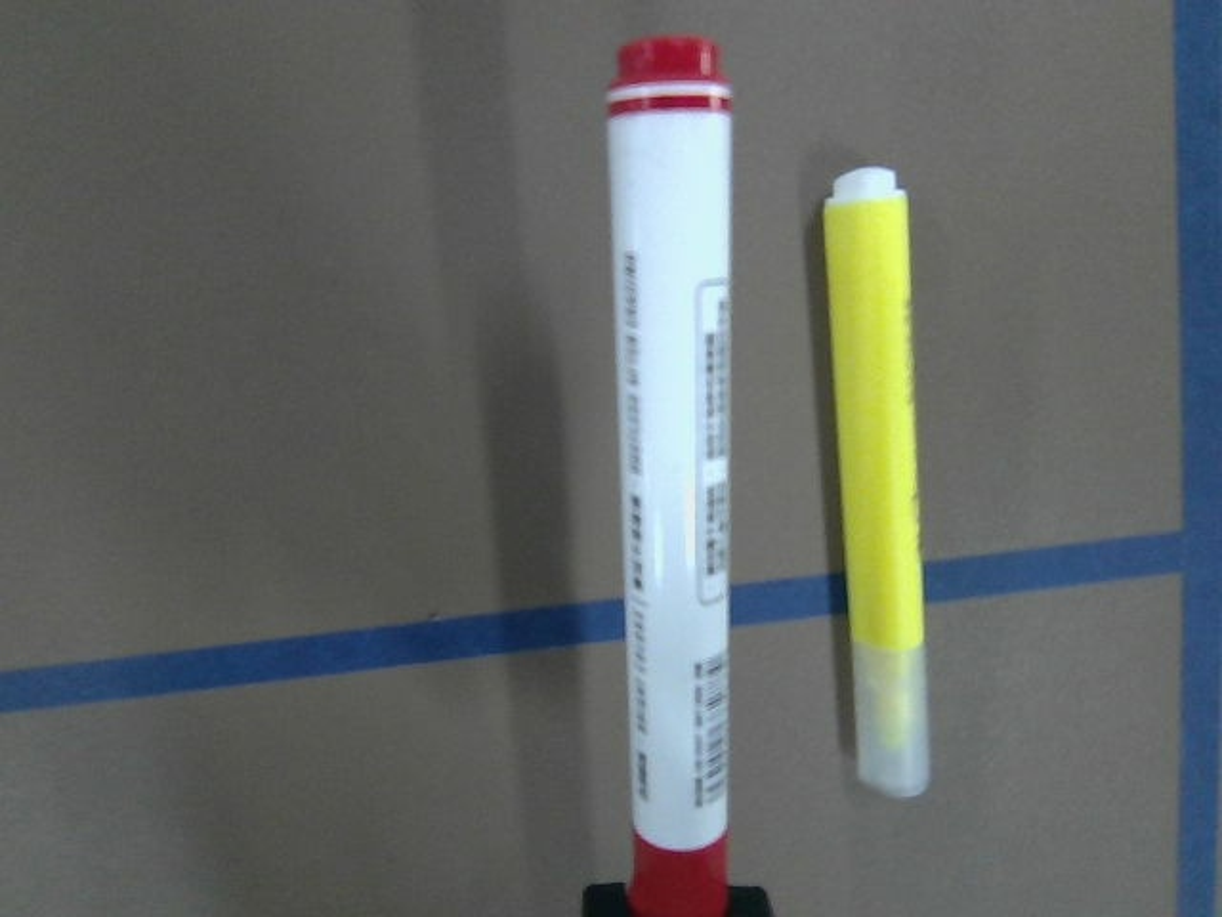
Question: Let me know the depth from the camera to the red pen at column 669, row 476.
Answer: 11.2 cm

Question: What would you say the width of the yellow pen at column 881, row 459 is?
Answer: 1.5 cm

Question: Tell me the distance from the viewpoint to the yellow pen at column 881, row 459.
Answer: 18.0 cm

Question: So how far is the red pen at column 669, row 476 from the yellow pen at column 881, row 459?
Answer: 8.3 cm

